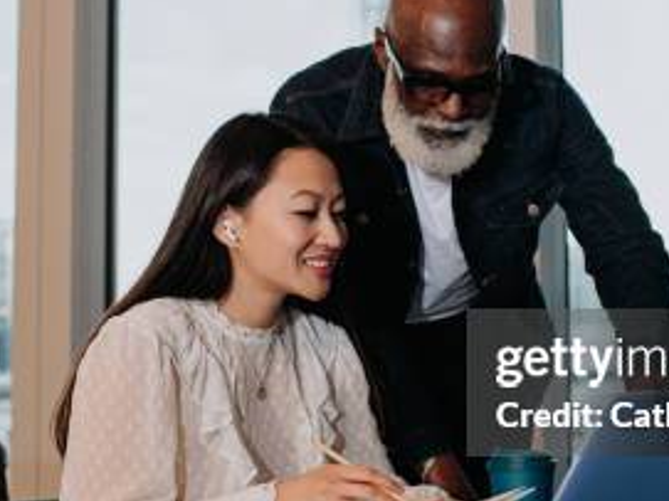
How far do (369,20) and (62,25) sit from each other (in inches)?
36.9

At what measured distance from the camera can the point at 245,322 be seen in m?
2.01

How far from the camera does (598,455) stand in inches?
49.2

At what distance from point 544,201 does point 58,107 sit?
1903 mm

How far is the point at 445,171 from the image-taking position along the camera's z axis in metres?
2.37

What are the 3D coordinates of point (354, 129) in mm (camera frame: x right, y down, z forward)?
(32, -195, 2435)

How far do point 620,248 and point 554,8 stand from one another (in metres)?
1.01

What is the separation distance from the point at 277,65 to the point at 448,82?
155 centimetres

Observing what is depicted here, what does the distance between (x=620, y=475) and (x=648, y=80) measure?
6.67 ft

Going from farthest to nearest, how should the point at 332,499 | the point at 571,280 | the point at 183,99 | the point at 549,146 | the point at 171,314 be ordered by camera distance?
1. the point at 183,99
2. the point at 571,280
3. the point at 549,146
4. the point at 171,314
5. the point at 332,499

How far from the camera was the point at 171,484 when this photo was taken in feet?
5.67

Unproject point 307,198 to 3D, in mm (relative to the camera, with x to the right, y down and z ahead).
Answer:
(-36, -69, 2011)

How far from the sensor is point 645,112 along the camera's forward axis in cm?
319

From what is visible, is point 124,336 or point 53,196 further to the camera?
point 53,196

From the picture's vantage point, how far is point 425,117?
2.30m

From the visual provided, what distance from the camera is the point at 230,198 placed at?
2016 millimetres

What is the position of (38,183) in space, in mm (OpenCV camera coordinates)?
(-800, -180, 4074)

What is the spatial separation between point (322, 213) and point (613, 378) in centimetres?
134

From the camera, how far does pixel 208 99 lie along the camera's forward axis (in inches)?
153

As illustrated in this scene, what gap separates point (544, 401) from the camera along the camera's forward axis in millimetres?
3116

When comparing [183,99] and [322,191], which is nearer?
[322,191]

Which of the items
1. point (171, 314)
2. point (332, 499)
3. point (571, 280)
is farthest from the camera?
point (571, 280)

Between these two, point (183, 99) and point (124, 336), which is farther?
point (183, 99)
